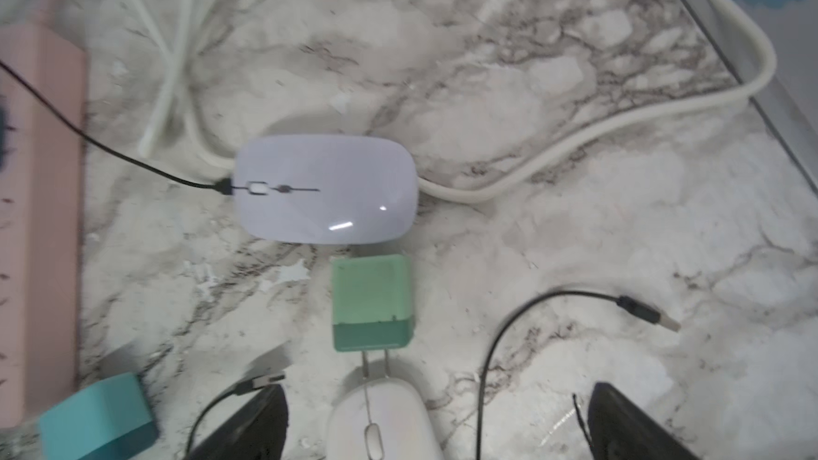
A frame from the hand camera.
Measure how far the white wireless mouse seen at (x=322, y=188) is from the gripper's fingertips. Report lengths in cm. 11.8 cm
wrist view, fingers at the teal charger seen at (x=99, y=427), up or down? Down
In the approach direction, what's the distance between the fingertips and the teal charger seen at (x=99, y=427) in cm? 4.1 cm
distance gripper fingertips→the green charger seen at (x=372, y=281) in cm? 8.0 cm
